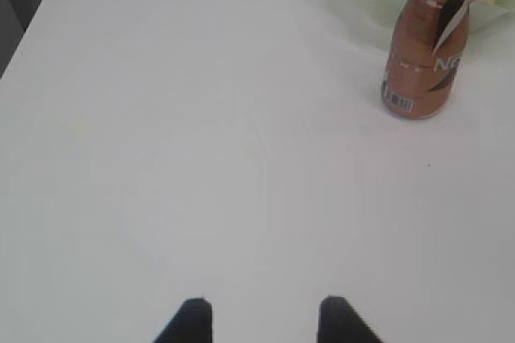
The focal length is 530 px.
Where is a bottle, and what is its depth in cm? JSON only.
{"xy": [431, 33], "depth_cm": 41.1}
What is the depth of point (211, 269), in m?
0.401
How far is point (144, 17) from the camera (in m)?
0.593
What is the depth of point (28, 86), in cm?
53.2
